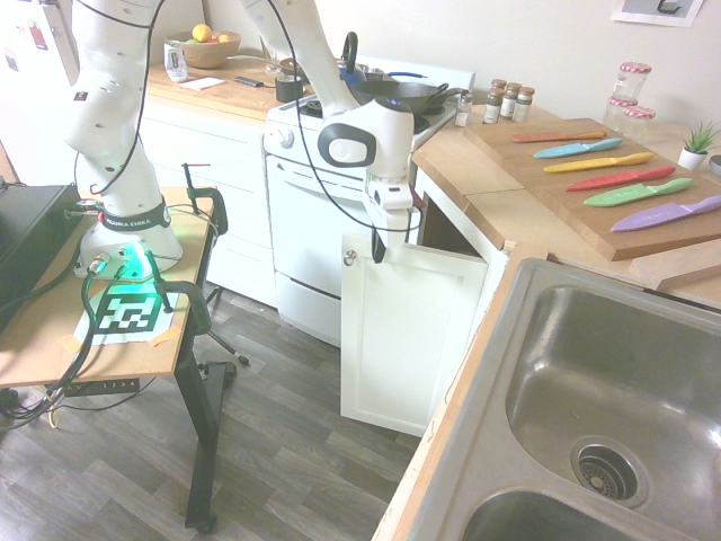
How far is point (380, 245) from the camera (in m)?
0.963
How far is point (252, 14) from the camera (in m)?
0.686
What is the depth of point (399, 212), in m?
0.841
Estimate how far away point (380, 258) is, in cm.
99.5
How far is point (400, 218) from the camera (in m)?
0.840
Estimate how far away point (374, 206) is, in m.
0.925
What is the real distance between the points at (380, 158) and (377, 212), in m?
0.121
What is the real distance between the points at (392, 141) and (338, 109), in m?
0.131
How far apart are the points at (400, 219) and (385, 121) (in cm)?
17.9
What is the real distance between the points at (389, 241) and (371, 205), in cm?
12.7
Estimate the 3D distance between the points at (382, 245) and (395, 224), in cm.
12.8
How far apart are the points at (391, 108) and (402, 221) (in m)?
0.203
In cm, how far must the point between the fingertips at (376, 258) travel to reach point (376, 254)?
2.5
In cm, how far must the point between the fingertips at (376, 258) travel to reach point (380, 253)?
2.7
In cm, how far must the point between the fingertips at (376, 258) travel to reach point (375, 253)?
2.9
